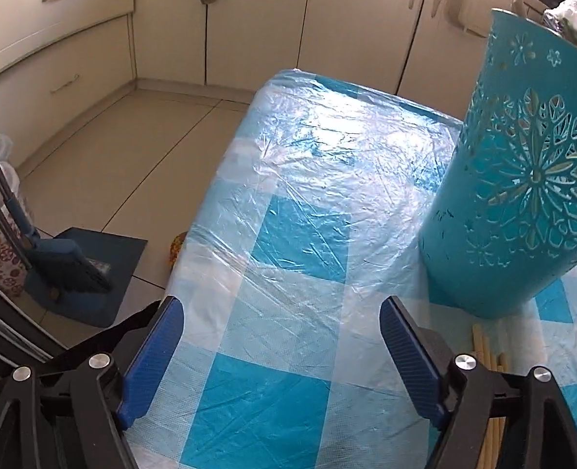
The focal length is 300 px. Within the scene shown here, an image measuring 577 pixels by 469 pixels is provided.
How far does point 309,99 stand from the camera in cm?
30.2

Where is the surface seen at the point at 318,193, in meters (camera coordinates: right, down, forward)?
(0.021, -0.029, 0.210)

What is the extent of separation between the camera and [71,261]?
0.359 metres

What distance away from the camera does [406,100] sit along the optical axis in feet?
1.112

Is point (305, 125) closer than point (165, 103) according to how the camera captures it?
Yes

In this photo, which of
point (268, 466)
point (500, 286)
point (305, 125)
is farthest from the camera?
point (305, 125)

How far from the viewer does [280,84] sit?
31.4 cm

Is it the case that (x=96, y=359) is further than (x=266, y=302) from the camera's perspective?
No

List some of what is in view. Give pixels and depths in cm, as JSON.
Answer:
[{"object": "teal cut-out holder", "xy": [530, 182], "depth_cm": 9.8}, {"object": "table", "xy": [282, 207], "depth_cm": 19.6}]

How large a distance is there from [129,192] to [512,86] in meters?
0.870

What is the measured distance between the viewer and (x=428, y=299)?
0.544 feet

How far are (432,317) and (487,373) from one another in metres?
0.099

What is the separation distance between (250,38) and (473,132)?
1.036 meters

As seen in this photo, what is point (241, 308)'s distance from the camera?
0.146 meters

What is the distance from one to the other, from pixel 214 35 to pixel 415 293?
112.9 centimetres

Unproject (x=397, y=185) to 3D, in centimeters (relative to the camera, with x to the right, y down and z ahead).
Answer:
(8.9, -4.0, 23.1)

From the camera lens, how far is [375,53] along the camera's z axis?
33.15 inches

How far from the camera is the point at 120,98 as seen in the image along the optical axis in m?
1.082
